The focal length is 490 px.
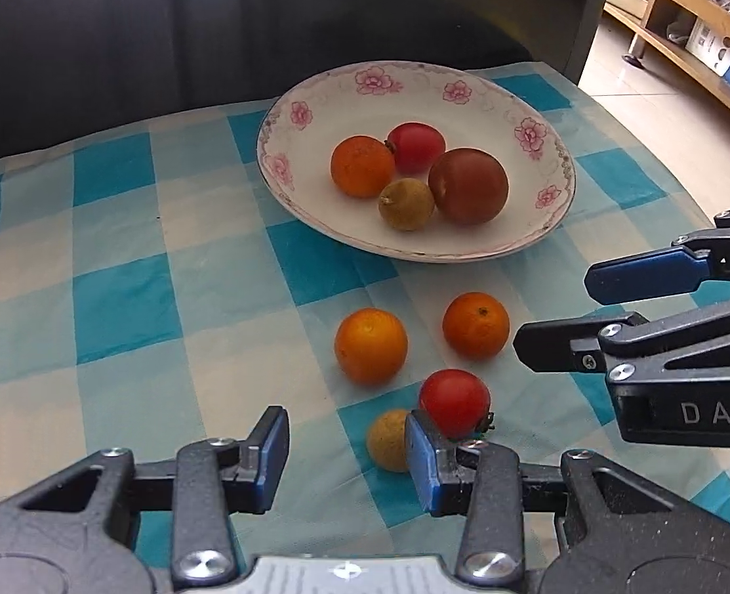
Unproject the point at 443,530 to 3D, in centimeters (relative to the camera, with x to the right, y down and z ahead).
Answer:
(3.1, 9.2, 17.6)

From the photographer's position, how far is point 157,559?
156 mm

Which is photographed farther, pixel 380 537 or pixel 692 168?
pixel 692 168

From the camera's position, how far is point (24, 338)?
0.204 meters

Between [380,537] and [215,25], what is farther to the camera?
[215,25]

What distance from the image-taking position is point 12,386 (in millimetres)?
188

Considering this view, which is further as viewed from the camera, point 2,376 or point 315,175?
point 315,175

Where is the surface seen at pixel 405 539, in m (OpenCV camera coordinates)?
(0.016, 0.094, 0.173)

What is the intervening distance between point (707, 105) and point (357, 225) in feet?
4.473

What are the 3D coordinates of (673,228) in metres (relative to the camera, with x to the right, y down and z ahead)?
(0.213, -0.047, 0.286)

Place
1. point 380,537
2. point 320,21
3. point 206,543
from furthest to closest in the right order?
point 320,21 > point 380,537 > point 206,543

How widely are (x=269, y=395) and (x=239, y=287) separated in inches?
2.39

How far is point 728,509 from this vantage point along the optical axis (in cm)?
17.6

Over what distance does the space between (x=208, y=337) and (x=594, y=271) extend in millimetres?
174

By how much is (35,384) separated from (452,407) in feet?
0.624

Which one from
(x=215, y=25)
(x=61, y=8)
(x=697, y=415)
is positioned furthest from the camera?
(x=215, y=25)

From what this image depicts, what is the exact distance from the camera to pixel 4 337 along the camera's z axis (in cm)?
20.2

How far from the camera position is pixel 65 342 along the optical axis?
0.206 metres

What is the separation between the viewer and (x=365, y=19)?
316 millimetres

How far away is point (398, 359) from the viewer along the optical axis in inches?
7.88

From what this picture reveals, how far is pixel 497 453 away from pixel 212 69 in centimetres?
30.9

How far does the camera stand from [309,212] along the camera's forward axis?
24.2 centimetres

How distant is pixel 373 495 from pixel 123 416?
0.368 ft
